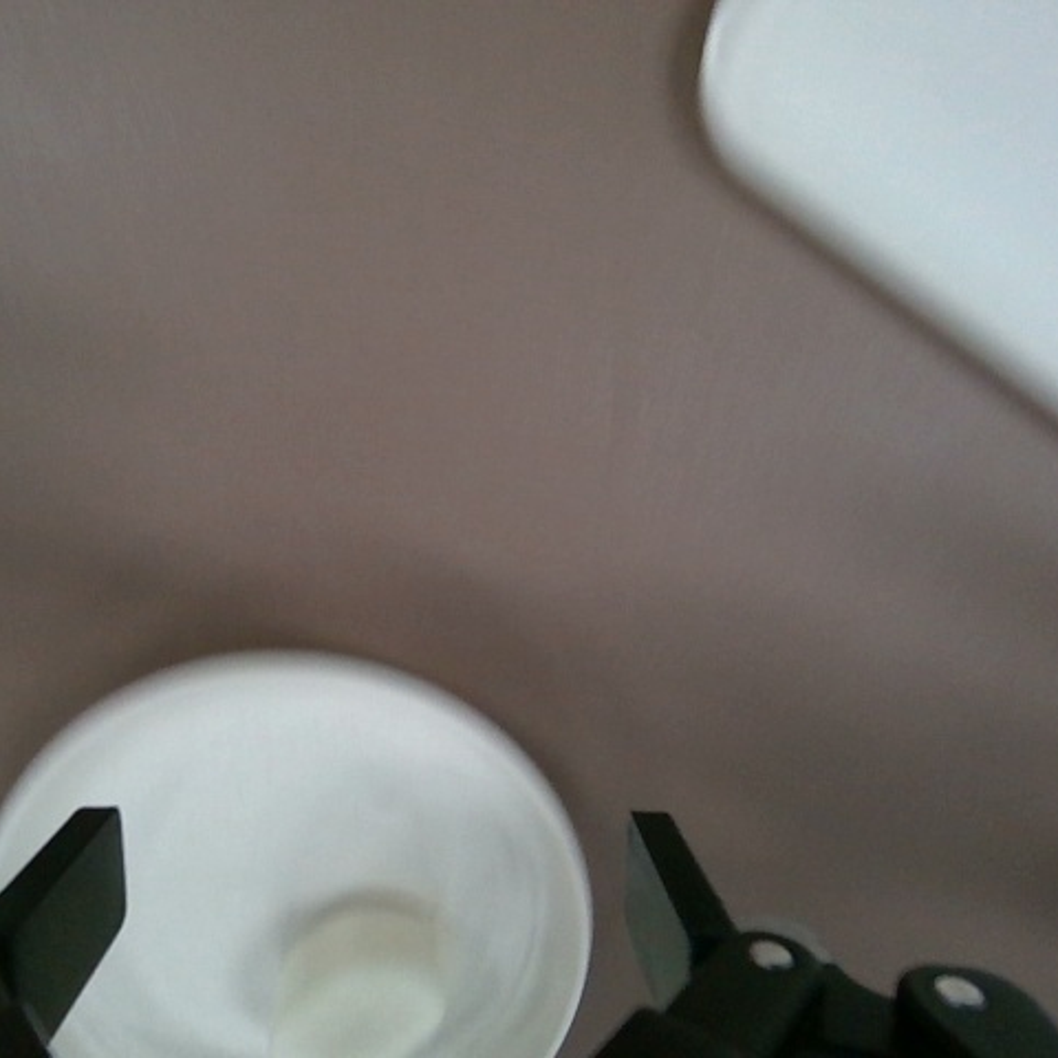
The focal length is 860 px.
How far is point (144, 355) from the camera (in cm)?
25.6
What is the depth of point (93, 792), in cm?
26.7
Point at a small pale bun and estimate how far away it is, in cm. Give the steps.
Location: (358, 984)
Edges: (281, 979), (446, 979)
Size in pixels = 446 - 281 = 165 px
Actual size ≈ 5.6 cm
Depth = focal length * actual size / size in pixels = 860 * 5.6 / 165 = 29.2 cm
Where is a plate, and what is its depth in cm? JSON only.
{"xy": [221, 770], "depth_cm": 27.3}
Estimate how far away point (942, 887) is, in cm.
30.3
